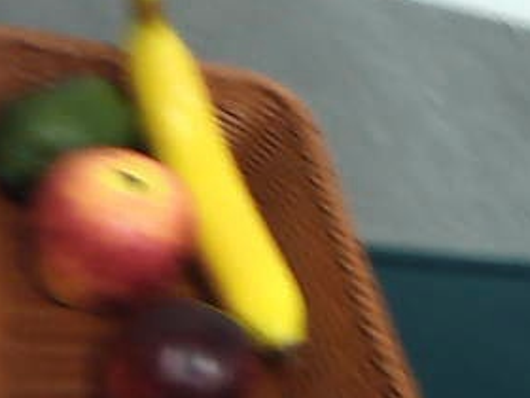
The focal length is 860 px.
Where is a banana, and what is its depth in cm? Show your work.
Location: (252, 279)
Endpoints: (130, 13), (284, 349)
Size in pixels = sqrt((284 - 130)^2 + (349 - 13)^2) = 370 px
Physical size ≈ 18.0 cm
Distance = focal length * physical size / size in pixels = 860 * 18.0 / 370 = 41.8 cm
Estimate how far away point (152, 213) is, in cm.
36.9
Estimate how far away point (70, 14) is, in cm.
56.5
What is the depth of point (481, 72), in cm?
76.6
